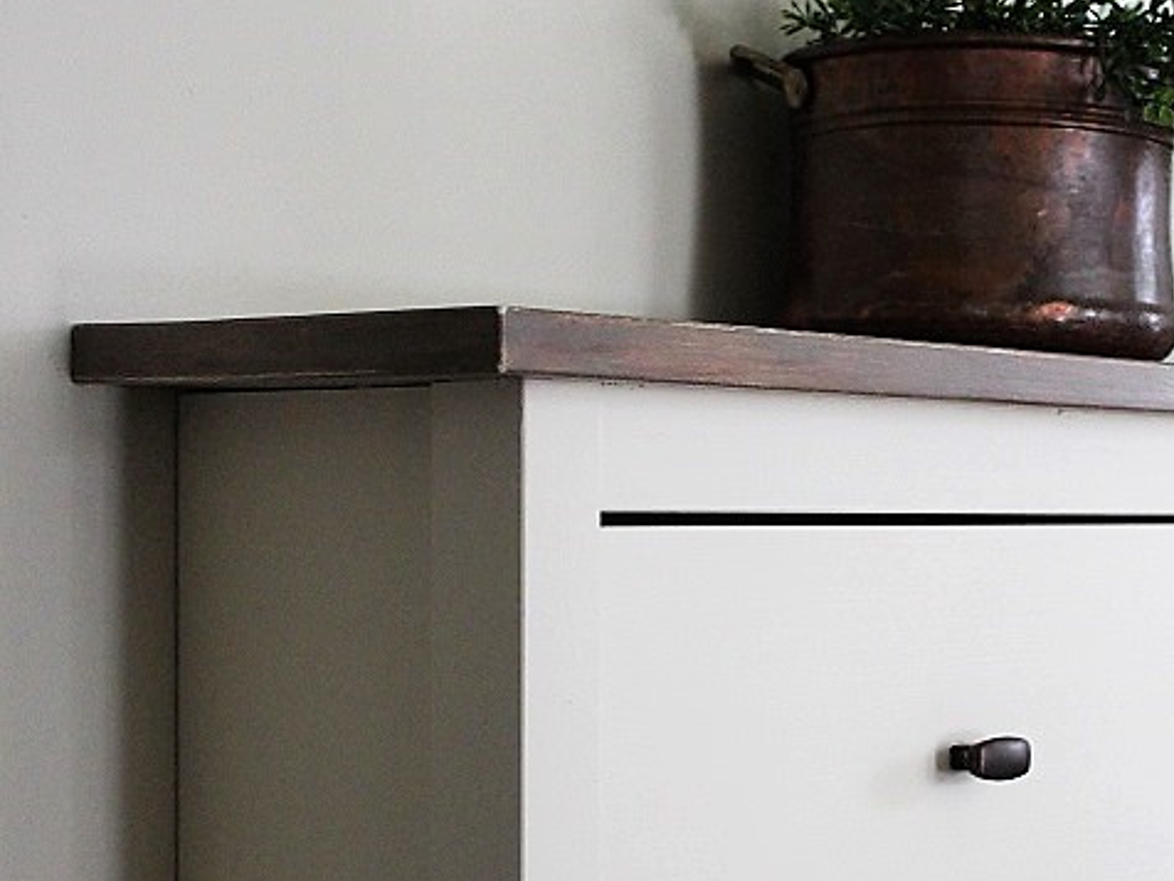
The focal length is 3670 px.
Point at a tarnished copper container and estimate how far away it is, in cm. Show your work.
Pixel: (972, 196)
Opposite edges: (736, 57), (1170, 270)
Apparent size = sqrt((1170 - 736)^2 + (270 - 57)^2) = 483 px
True size: about 21.5 cm
Distance = focal length * true size / apparent size = 3670 * 21.5 / 483 = 163.4 cm
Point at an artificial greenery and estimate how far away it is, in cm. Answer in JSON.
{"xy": [1116, 11], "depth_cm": 165.1}
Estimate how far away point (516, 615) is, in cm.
129.8
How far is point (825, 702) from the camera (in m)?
1.405
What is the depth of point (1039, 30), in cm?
163.4
